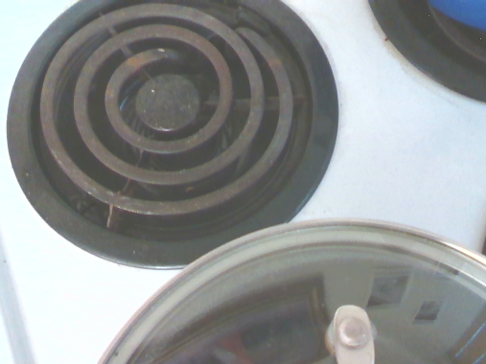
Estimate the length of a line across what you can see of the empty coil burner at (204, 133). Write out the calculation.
Physical span: about 17.7 cm
Edges: (9, 133), (335, 133)
Span in pixels = 335 - 9 = 326 px
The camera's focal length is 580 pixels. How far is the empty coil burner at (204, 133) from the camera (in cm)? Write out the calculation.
Distance = focal length * physical span / span in pixels = 580 * 17.7 / 326 = 31.5 cm
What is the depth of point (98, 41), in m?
0.329
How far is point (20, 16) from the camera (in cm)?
34.2
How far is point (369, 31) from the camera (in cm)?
33.9
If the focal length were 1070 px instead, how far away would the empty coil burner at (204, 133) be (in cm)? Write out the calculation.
Distance = focal length * physical span / span in pixels = 1070 * 17.7 / 326 = 58.1 cm
